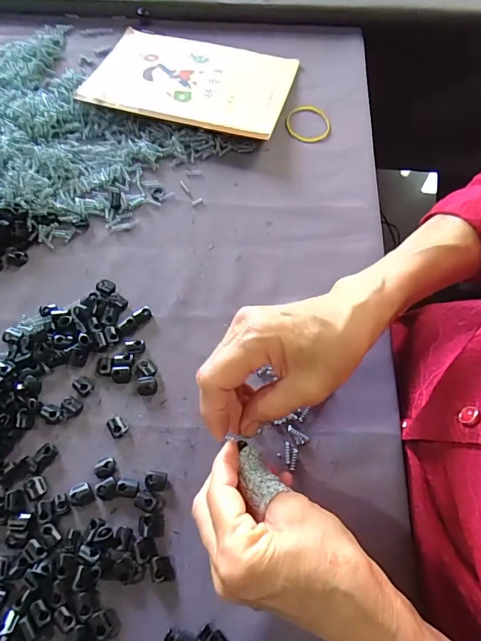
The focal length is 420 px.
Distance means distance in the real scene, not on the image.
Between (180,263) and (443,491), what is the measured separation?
0.878 ft

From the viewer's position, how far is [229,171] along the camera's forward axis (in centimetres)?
41.7

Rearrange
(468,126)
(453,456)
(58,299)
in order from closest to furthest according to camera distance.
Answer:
(453,456), (58,299), (468,126)

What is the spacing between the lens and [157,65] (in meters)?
0.464

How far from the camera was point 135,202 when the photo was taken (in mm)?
396

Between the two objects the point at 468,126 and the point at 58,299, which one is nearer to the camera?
the point at 58,299

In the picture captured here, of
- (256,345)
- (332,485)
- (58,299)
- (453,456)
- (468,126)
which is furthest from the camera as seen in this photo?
(468,126)

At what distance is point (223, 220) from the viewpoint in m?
0.392

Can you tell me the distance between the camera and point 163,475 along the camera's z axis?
0.297 meters

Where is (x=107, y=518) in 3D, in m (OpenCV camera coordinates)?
(-0.092, 0.137, 0.289)

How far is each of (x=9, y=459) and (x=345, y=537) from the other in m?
0.239

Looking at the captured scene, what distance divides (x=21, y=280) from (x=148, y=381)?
15.3cm

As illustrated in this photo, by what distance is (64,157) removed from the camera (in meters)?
0.412

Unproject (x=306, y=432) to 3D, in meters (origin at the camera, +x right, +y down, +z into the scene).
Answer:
(0.049, 0.083, 0.309)

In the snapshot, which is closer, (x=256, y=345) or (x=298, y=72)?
(x=256, y=345)

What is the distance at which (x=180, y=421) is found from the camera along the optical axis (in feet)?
1.031

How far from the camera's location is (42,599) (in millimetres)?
266

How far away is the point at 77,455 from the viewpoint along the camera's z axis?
0.305 meters

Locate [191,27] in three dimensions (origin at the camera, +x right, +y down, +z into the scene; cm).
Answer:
(-6.0, -35.9, 51.0)

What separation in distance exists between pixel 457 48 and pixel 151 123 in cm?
38.8

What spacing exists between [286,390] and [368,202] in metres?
0.236

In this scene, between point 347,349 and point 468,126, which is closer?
point 347,349

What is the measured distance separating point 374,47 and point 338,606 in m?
0.575
